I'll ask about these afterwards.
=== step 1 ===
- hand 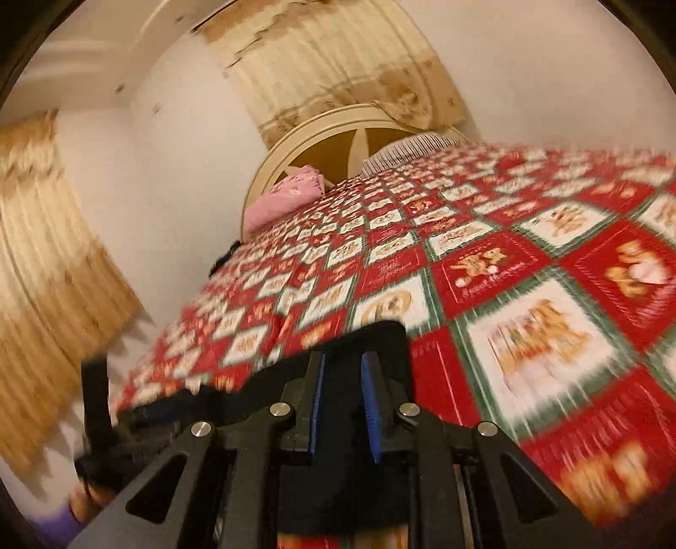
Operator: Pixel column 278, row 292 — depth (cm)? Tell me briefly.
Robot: 52.0cm, roughly.
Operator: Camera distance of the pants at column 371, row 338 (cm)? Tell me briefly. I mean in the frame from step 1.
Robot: The depth is 19.1cm.
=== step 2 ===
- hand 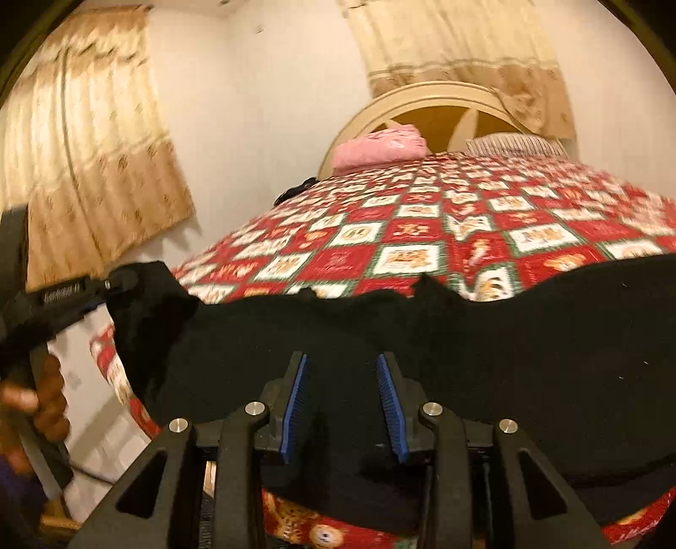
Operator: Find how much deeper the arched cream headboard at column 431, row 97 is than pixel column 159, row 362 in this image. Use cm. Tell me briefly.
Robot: My estimate is 112.3cm.
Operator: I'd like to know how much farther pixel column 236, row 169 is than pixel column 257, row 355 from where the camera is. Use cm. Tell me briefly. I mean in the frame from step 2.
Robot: Around 160.9cm, I think.
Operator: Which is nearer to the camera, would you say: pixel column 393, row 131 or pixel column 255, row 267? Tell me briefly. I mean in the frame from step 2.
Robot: I'd say pixel column 255, row 267.
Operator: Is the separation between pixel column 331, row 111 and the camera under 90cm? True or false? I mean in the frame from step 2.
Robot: false
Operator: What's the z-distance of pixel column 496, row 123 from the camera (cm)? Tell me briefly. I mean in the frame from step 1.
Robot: Depth: 136.7cm.
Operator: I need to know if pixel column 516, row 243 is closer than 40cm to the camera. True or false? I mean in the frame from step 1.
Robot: true
